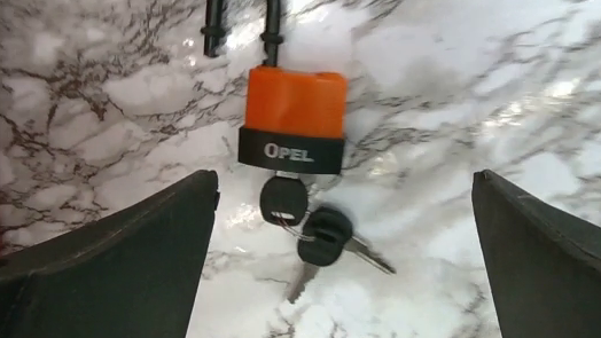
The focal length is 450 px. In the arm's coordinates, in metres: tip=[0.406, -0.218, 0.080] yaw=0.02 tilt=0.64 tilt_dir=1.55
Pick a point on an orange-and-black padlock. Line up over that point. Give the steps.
Orange-and-black padlock: pixel (289, 133)
Going straight down, the gripper lands at: (345, 144)
Offset right in the image ≈ -0.024 m
Offset up in the image ≈ 0.006 m
Image right, in the arm's axes = (cos(yaw), sin(yaw)) = (cos(0.02), sin(0.02)) = (1.000, 0.020)
Image up, in the arm's axes = (-sin(yaw), cos(yaw)) = (-0.020, 1.000)
Move = offset right * image right + offset up * image up = -0.024 * (1.000, 0.020) + 0.006 * (-0.020, 1.000) = (-0.024, 0.006) m
Goal = tip + move = (0.406, -0.218) + (-0.024, 0.006) = (0.382, -0.212) m
Length of the move = sqrt((-0.024)^2 + 0.006^2) = 0.025 m
Lined up before the move (within 0.02 m)? 0.025 >= 0.02, so no
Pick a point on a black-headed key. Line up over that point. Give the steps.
Black-headed key: pixel (328, 236)
Going straight down, the gripper lands at: (345, 144)
Offset right in the image ≈ -0.010 m
Offset up in the image ≈ -0.050 m
Image right, in the arm's axes = (cos(yaw), sin(yaw)) = (cos(0.02), sin(0.02)) = (1.000, 0.020)
Image up, in the arm's axes = (-sin(yaw), cos(yaw)) = (-0.020, 1.000)
Move = offset right * image right + offset up * image up = -0.010 * (1.000, 0.020) + (-0.050) * (-0.020, 1.000) = (-0.009, -0.050) m
Goal = tip + move = (0.406, -0.218) + (-0.009, -0.050) = (0.397, -0.268) m
Length of the move = sqrt((-0.009)^2 + (-0.050)^2) = 0.051 m
Lined up before the move (within 0.02 m)? 0.051 >= 0.02, so no
